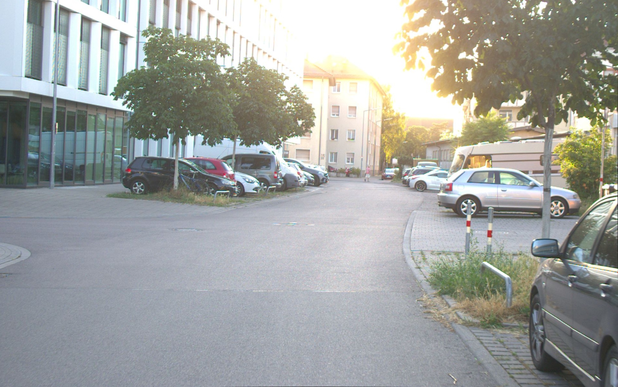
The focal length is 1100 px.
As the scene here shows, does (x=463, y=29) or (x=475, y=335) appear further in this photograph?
(x=463, y=29)

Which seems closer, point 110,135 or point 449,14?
point 449,14

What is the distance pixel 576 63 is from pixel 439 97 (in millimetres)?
1451

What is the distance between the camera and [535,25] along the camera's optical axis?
12825 mm

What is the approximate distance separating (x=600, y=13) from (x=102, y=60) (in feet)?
121

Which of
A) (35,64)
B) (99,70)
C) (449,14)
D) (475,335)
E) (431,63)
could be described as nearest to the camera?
(475,335)

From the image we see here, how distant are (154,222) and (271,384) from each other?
1979 cm

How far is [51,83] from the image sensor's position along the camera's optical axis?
39231mm

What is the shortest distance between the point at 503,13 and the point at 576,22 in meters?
0.79

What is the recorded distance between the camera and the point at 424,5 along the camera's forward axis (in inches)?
457

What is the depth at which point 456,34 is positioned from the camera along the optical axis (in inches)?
444

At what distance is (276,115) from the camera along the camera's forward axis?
152ft

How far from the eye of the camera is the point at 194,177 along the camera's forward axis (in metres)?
38.6

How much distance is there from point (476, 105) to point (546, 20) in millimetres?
1286

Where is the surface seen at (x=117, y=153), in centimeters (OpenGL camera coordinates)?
(-834, 160, -4857)

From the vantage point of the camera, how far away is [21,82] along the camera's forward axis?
37404 millimetres

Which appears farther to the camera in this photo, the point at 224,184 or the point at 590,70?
the point at 224,184

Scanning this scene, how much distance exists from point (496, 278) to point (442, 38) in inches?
107

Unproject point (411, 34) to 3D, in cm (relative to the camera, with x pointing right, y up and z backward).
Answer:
(110, 162, -1161)

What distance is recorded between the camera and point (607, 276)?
6754mm

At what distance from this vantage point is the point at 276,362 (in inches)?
352

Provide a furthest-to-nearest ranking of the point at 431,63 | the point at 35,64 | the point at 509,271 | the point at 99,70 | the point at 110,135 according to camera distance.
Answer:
the point at 110,135
the point at 99,70
the point at 35,64
the point at 509,271
the point at 431,63

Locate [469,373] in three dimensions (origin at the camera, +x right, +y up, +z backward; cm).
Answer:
(126, -142, -858)
